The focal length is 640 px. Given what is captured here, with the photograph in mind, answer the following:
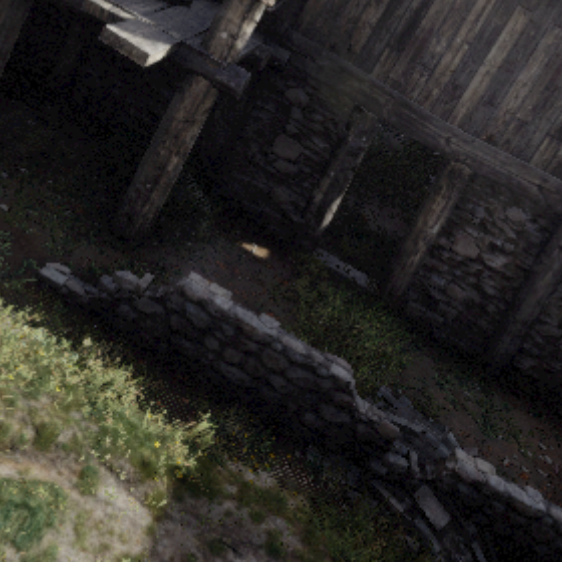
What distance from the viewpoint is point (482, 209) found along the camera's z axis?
28.5ft

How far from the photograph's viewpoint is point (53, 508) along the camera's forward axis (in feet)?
14.7

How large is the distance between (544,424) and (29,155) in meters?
7.67

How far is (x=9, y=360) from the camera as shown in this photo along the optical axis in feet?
16.5

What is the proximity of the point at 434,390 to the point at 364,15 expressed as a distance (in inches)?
193

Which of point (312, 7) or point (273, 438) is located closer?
point (273, 438)

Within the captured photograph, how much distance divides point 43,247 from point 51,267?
0.40 metres

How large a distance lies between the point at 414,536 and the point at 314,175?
4751 mm

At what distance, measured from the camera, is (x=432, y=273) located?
9.22 m

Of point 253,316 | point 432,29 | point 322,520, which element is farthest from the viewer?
point 432,29

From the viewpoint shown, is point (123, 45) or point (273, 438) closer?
point (123, 45)

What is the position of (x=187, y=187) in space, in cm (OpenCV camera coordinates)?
(-122, -127, 836)

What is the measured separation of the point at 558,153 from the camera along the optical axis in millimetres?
8269

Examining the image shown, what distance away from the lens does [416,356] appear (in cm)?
823

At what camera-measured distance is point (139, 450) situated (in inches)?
206

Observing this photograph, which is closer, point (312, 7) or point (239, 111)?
point (312, 7)

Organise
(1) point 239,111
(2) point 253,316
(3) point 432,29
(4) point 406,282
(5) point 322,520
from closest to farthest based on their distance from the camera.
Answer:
1. (5) point 322,520
2. (2) point 253,316
3. (3) point 432,29
4. (1) point 239,111
5. (4) point 406,282

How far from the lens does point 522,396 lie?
31.5 feet

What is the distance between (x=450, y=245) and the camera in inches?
354

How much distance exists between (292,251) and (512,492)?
433 cm

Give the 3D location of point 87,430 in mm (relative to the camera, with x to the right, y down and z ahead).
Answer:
(-1437, 1055, 5089)

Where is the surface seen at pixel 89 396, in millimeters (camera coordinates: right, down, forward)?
(-1519, 860, 5384)

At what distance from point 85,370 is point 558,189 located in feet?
20.8
